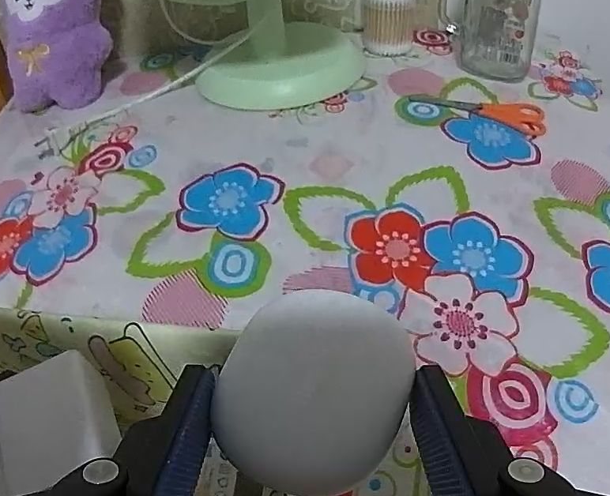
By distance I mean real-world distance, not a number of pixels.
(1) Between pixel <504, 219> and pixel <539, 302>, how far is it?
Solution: 7 centimetres
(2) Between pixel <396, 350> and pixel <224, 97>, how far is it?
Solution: 37 centimetres
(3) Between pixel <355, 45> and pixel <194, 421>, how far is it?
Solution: 45 centimetres
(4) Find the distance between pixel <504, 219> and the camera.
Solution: 31 centimetres
